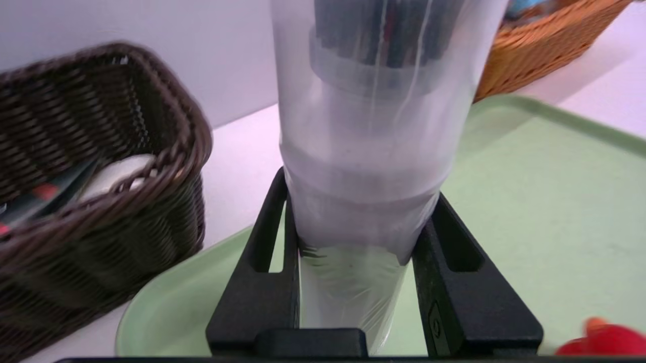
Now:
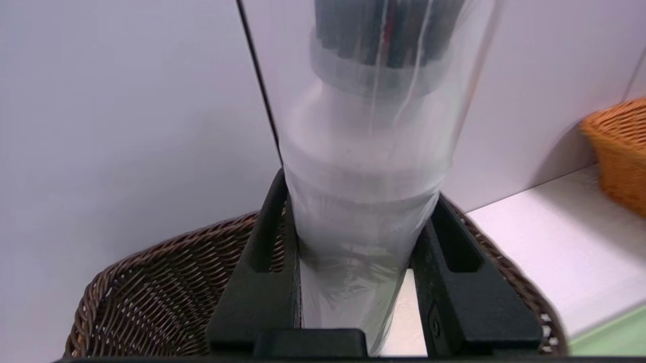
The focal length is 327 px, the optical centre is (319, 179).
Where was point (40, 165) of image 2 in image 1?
out of view
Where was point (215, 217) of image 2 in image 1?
out of view
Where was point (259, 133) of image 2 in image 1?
out of view
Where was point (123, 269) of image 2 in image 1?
out of view
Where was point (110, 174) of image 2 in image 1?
out of view
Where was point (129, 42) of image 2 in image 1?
out of view
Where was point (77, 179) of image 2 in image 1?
out of view
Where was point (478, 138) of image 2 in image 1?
[231, 20]
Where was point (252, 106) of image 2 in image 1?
out of view
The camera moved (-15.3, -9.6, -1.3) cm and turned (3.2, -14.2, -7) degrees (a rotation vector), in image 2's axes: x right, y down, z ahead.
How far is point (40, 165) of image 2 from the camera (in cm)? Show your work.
In image 1: out of view, so can't triangulate
Depth by eye ≈ 21.9 cm
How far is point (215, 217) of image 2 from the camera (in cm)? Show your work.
In image 1: out of view, so can't triangulate
Depth by eye ≈ 28.6 cm
